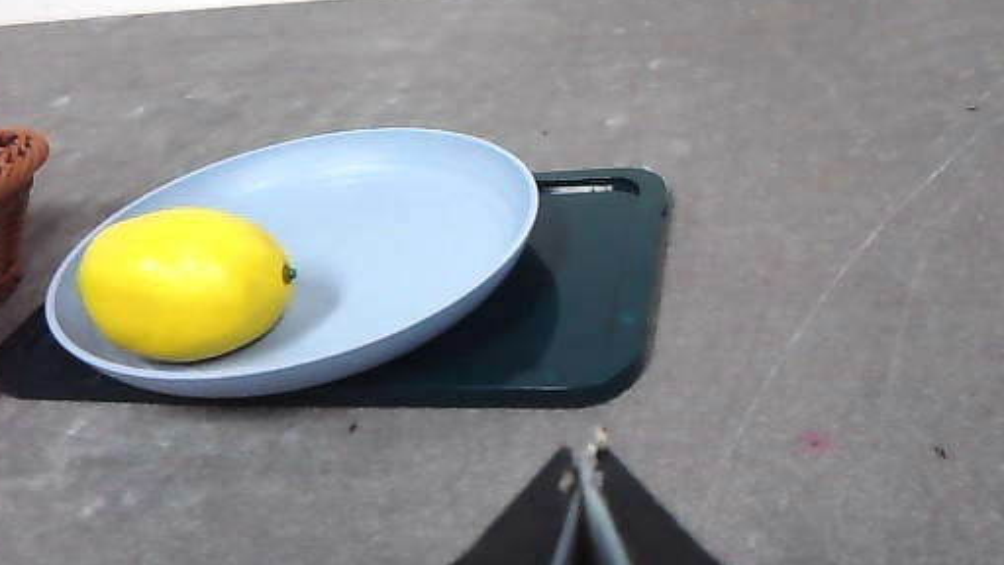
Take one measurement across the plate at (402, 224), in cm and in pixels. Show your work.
True size: about 18.9 cm
Opposite edges: (58, 337), (536, 190)
Size in pixels = sqrt((536 - 58)^2 + (337 - 190)^2) = 500 px
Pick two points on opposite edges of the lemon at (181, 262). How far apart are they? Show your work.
True size: about 5.6 cm
Opposite edges: (171, 208), (201, 358)
Size in pixels = sqrt((201 - 171)^2 + (358 - 208)^2) = 153 px
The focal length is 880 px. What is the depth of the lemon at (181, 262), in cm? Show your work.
Depth = focal length * true size / size in pixels = 880 * 5.6 / 153 = 32.2 cm
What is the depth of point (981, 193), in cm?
39.3
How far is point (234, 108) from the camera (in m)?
0.584
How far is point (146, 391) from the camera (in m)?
0.340
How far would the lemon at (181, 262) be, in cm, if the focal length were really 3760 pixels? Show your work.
Depth = focal length * true size / size in pixels = 3760 * 5.6 / 153 = 137.6 cm
